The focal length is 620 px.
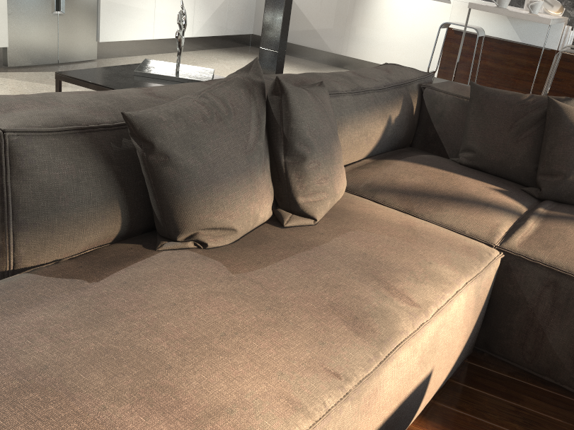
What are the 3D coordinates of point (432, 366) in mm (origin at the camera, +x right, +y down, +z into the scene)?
(351, 367, 1471)

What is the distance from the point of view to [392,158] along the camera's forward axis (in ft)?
7.83

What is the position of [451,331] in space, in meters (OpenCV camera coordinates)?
(0.42, 0.29, 1.54)

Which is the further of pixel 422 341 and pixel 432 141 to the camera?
pixel 432 141

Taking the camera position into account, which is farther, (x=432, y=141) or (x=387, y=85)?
(x=432, y=141)

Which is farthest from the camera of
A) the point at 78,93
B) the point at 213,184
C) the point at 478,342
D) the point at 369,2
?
the point at 369,2

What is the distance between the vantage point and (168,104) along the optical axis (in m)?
1.44

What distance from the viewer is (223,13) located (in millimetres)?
6800

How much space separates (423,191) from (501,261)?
0.40 meters

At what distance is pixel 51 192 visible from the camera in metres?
1.36

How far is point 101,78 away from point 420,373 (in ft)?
5.13

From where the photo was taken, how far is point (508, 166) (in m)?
2.33

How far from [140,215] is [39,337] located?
18.5 inches

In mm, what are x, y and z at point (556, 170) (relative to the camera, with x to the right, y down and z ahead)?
(978, -164, 2171)

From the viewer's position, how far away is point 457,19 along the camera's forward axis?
20.9 ft

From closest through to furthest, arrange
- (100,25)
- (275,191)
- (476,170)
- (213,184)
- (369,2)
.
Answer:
(213,184)
(275,191)
(476,170)
(100,25)
(369,2)

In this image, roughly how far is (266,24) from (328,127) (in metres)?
1.16

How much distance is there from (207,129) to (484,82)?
5.59 metres

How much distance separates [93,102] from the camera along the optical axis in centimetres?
151

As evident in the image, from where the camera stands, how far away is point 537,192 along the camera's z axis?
221cm

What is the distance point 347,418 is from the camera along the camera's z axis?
112 cm

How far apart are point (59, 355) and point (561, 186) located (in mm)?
1761

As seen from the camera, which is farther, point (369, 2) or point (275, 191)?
point (369, 2)
